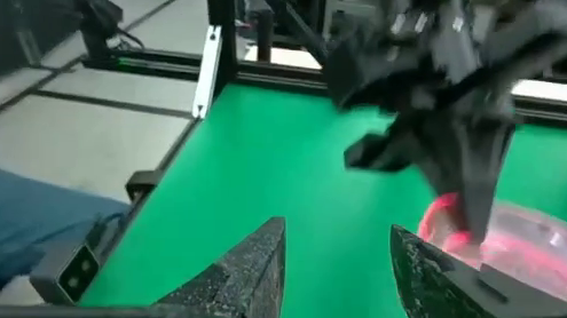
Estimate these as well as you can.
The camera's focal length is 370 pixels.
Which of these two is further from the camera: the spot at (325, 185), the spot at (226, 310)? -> The spot at (325, 185)
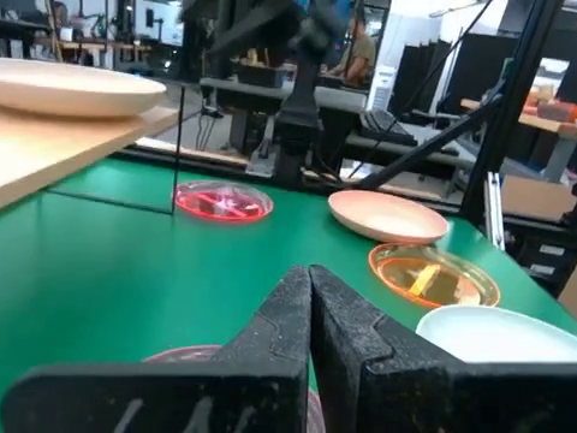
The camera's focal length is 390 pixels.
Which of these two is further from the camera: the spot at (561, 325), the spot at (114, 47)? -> The spot at (114, 47)
